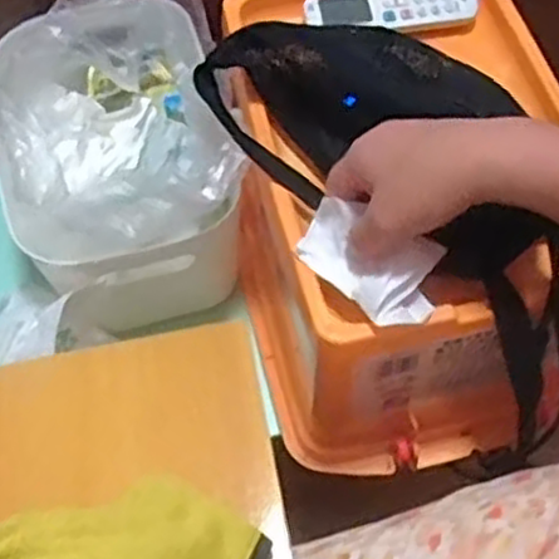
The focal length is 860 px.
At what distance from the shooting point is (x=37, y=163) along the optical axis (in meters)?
0.616

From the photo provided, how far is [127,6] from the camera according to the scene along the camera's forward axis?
0.720m

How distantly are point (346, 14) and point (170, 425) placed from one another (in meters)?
0.373

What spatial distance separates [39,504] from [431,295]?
0.858 feet

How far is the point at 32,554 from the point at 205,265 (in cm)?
32.5

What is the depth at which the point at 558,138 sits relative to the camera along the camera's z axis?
460mm

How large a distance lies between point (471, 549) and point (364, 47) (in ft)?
1.108

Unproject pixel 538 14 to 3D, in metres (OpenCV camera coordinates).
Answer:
(0.281, -0.288, 0.900)

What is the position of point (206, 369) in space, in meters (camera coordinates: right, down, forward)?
(-0.043, 0.053, 0.526)

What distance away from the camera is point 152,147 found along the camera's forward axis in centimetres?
67.9

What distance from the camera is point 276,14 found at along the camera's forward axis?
2.308 ft

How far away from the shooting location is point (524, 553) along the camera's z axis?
1.595 feet

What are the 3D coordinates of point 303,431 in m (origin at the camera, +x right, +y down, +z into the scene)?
(0.020, 0.118, 0.693)

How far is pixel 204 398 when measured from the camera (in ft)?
1.710

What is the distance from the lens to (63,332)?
0.668 metres

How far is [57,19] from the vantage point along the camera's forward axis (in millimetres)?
678

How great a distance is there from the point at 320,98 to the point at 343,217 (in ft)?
0.344
